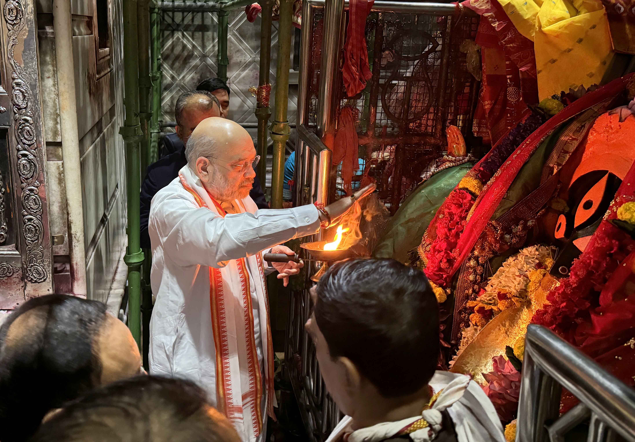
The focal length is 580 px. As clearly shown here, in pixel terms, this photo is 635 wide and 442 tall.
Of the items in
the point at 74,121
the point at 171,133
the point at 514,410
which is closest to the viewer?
the point at 514,410

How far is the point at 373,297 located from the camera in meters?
1.16

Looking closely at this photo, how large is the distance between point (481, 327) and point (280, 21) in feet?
6.24

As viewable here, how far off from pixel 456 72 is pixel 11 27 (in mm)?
2263

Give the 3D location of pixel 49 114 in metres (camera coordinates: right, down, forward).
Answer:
(-1.23, -0.49, 2.64)

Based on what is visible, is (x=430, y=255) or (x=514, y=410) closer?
(x=514, y=410)

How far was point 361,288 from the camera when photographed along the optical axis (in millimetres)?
1171

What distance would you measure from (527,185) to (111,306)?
3104mm

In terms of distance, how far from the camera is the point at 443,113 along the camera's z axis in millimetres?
3371

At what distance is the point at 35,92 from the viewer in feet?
8.34

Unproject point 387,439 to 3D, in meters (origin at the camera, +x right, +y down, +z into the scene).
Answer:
(0.14, 0.42, 1.11)

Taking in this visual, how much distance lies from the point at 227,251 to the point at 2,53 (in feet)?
4.31

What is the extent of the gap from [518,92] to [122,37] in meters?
3.57

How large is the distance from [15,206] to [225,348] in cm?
119

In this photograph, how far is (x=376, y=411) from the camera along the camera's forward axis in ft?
3.87

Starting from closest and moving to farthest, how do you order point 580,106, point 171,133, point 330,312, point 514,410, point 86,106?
1. point 330,312
2. point 514,410
3. point 580,106
4. point 86,106
5. point 171,133

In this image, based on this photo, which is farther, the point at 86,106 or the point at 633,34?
the point at 86,106

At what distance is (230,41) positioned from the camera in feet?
23.0

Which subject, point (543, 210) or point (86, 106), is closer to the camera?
point (543, 210)

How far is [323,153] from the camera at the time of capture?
273 cm

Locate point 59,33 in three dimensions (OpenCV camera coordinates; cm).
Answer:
(-115, -83, 257)

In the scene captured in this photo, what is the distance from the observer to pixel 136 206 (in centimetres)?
321

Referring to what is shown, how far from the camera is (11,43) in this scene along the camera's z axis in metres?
2.45
